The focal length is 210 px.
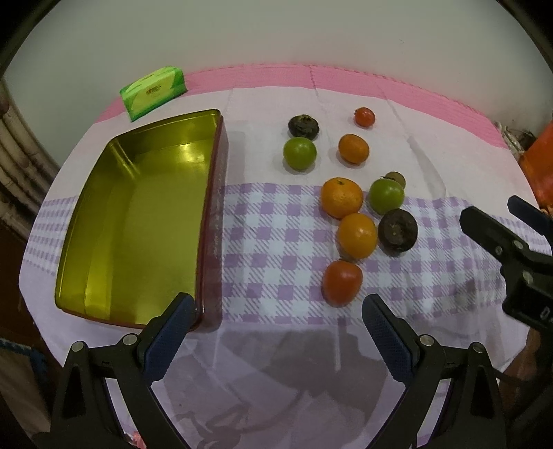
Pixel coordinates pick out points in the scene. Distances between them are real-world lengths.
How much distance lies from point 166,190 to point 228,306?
153 millimetres

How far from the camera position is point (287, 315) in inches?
6.30

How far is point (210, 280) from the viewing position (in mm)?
143

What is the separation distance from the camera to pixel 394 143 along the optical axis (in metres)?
0.255

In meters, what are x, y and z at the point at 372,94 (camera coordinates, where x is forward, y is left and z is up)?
(0.326, -0.189, 0.278)

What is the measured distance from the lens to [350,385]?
0.132 metres

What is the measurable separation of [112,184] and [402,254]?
1.207 feet

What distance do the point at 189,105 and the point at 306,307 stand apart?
38.1 centimetres

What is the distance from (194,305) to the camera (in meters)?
0.114

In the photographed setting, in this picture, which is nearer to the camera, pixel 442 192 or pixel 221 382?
pixel 221 382

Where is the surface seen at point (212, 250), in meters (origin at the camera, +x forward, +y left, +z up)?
(0.157, 0.050, -0.013)

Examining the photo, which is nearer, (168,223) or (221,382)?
(221,382)

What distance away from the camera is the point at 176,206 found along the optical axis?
0.210m

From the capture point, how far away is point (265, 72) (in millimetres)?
367

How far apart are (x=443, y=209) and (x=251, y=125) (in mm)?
276

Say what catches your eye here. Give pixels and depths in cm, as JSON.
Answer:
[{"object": "small brown fruit", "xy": [396, 178], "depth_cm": 19.7}, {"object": "small red tomato", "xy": [365, 116], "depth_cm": 25.2}, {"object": "green tissue box", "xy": [152, 91], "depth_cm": 29.1}, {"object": "empty gold-lined toffee tin", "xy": [138, 221], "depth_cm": 20.3}]

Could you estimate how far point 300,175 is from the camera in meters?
0.225

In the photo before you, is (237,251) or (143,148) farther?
(143,148)
